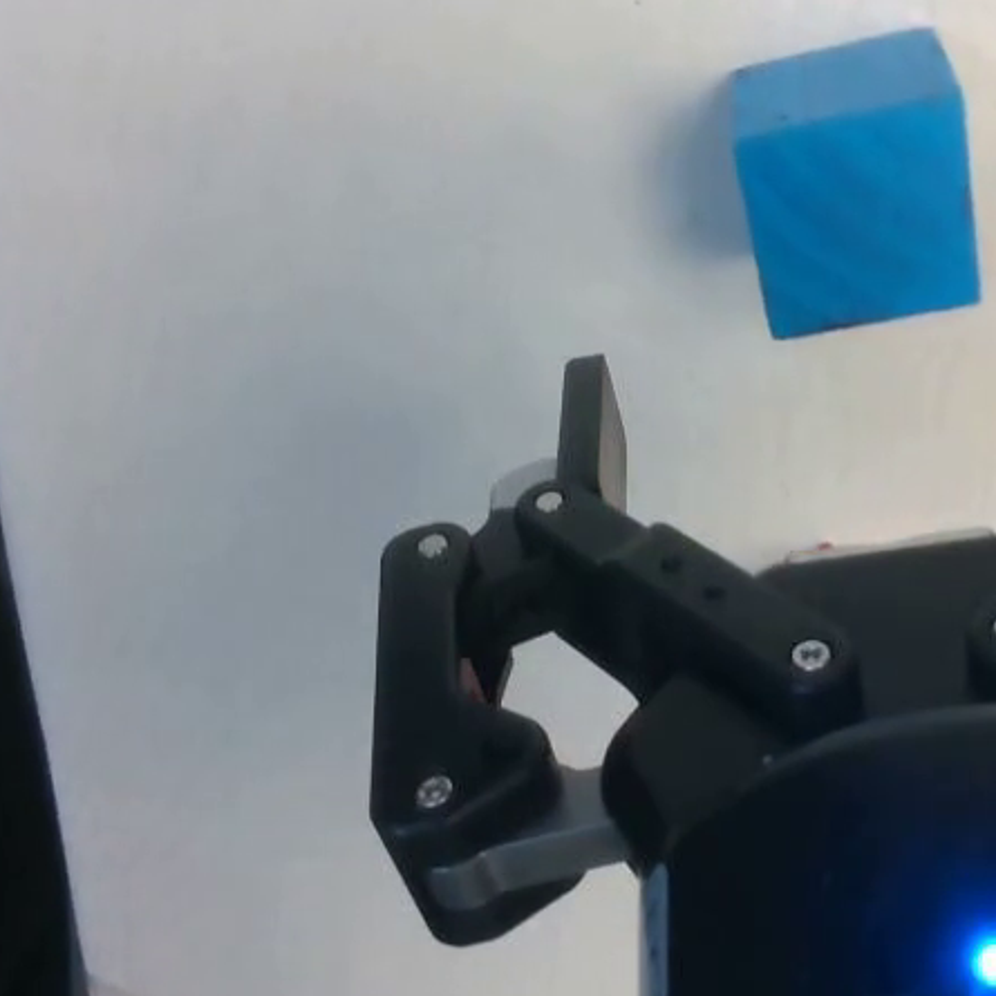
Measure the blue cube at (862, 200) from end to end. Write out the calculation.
Real size ≈ 6.7 cm
Edges: (832, 48), (886, 318)
Size in pixels = √((886 - 832)² + (318 - 48)²) = 275 px
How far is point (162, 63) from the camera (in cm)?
33.6
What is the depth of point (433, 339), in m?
0.377
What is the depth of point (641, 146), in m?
0.344
